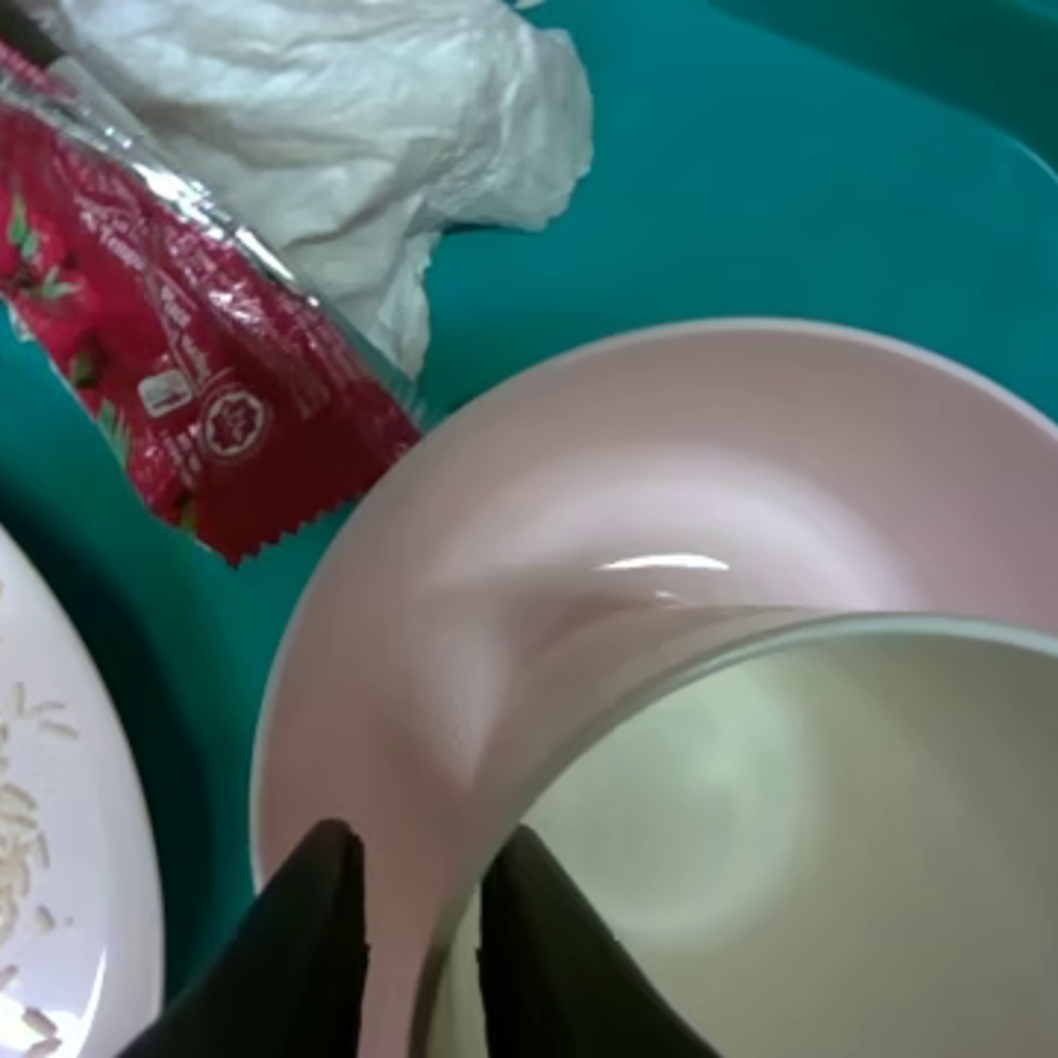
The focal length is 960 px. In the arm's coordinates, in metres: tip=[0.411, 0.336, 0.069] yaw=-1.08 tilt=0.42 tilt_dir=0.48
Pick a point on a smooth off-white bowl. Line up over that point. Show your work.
Smooth off-white bowl: pixel (927, 847)
Going straight down, the gripper lands at: (416, 777)
Error right in the image ≈ 0.060 m
Error up in the image ≈ -0.004 m
Image right, in the arm's axes = (cos(yaw), sin(yaw)) = (cos(-1.08), sin(-1.08)) = (0.471, -0.882)
Image up, in the arm's axes = (-sin(yaw), cos(yaw)) = (0.882, 0.471)
Move = error right · image right + error up · image up = 0.060 · (0.471, -0.882) + (-0.004) · (0.882, 0.471) = (0.025, -0.055) m
Target = tip + move = (0.411, 0.336) + (0.025, -0.055) = (0.436, 0.281) m
Distance to move = √(0.025² + (-0.055)²) = 0.060 m
Already lined up (within 0.02 m)? 0.060 ≥ 0.02, so no
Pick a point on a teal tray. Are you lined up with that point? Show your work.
Teal tray: pixel (944, 174)
Going straight down, the gripper lands at: (416, 777)
Error right in the image ≈ 0.089 m
Error up in the image ≈ 0.094 m
Image right, in the arm's axes = (cos(yaw), sin(yaw)) = (cos(-1.08), sin(-1.08)) = (0.471, -0.882)
Image up, in the arm's axes = (-sin(yaw), cos(yaw)) = (0.882, 0.471)
Move = error right · image right + error up · image up = 0.089 · (0.471, -0.882) + 0.094 · (0.882, 0.471) = (0.125, -0.034) m
Target = tip + move = (0.411, 0.336) + (0.125, -0.034) = (0.536, 0.302) m
Distance to move = √(0.125² + (-0.034)²) = 0.130 m
Lined up (within 0.02 m)? 0.130 ≥ 0.02, so no
